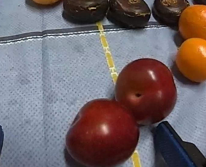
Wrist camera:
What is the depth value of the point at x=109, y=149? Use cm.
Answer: 8 cm
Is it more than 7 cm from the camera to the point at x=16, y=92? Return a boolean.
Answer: true
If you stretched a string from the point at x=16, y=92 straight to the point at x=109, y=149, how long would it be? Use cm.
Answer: 8 cm
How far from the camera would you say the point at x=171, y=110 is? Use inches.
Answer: 4 in
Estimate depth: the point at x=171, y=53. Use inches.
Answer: 6 in
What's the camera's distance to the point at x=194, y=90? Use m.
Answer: 0.15 m
